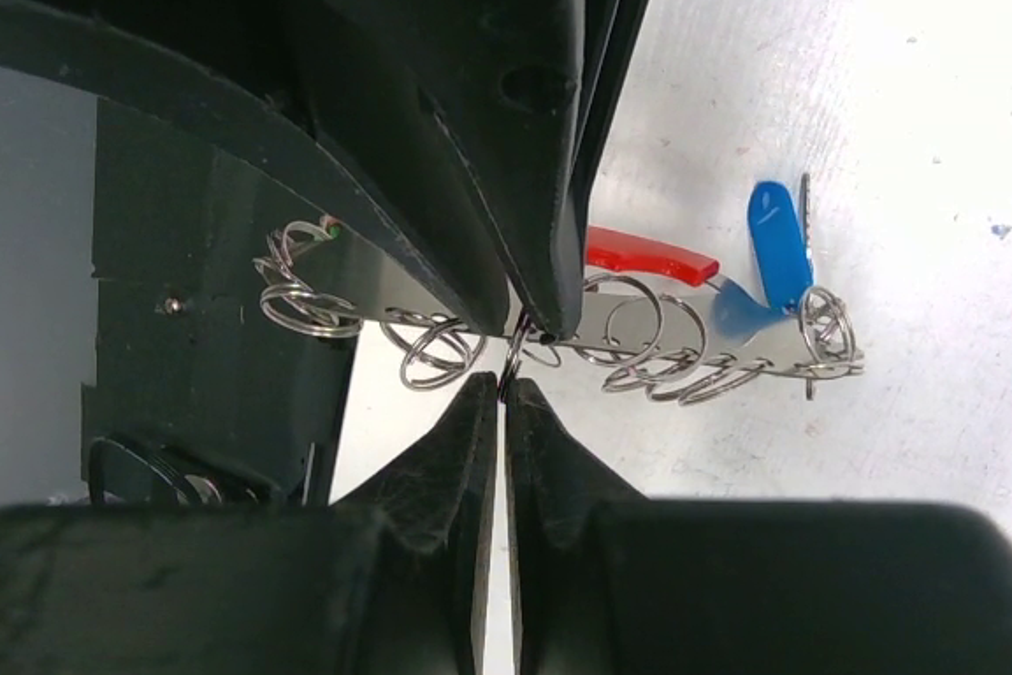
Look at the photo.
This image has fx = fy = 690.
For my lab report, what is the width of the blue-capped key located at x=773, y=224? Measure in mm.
16
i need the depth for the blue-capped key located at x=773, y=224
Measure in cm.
24.6
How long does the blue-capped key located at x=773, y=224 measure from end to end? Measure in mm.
47
